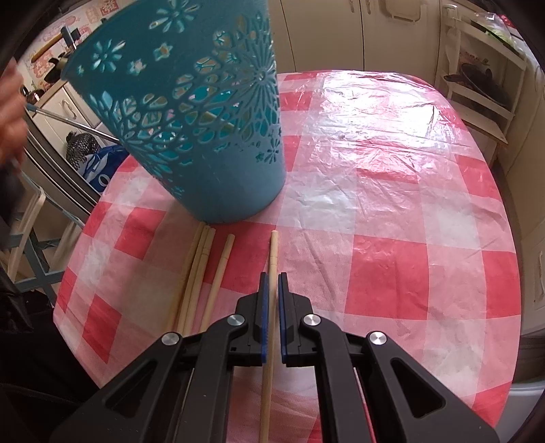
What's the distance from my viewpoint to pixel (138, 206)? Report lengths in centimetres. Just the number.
20.6
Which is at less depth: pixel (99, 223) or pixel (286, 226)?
pixel (286, 226)
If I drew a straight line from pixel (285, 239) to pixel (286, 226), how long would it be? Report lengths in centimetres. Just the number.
1.1
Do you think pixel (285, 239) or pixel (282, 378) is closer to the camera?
pixel (282, 378)
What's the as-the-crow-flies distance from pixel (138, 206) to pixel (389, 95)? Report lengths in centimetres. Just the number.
36.7
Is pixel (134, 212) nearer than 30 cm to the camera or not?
yes
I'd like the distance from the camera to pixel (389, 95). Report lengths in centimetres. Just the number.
22.5
